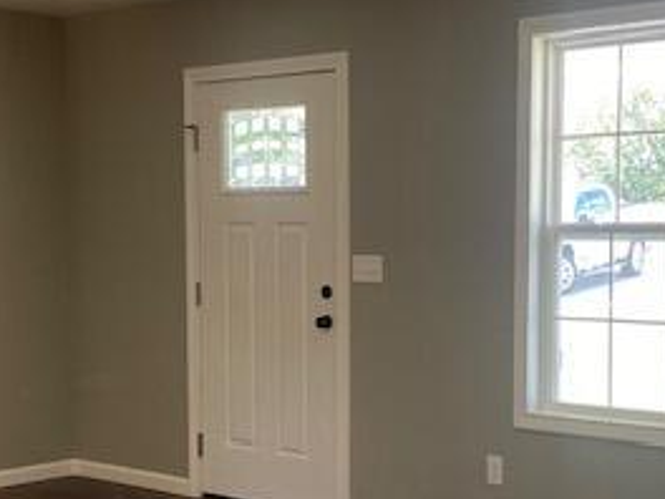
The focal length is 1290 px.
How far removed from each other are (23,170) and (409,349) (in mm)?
2474

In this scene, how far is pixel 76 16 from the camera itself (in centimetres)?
688

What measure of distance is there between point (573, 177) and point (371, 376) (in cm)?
127

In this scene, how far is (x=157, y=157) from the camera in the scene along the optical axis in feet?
21.5

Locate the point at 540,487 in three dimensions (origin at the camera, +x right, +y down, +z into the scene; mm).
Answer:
(827, 947, 5058)

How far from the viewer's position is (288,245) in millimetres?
5997

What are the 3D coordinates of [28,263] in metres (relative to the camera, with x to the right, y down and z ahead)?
(-1.60, 0.08, 6.80)

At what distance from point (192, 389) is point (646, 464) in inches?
97.9

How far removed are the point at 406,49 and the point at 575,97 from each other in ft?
2.63

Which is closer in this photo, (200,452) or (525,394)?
(525,394)

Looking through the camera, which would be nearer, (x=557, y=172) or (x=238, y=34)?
(x=557, y=172)

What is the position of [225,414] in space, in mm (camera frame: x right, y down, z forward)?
(-526, 811, 6270)

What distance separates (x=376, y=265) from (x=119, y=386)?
186cm

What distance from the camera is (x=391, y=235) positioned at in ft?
18.2

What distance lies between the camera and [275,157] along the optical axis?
6051 mm

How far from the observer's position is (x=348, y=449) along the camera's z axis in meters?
5.71

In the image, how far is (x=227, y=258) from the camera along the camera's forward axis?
6.26 metres

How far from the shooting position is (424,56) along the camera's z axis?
543 centimetres

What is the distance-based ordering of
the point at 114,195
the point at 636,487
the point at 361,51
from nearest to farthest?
the point at 636,487
the point at 361,51
the point at 114,195

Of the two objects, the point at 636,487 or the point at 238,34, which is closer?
the point at 636,487

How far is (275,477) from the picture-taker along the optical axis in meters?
6.02

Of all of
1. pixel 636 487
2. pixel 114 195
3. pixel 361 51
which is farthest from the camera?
pixel 114 195

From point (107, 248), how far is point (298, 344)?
141cm
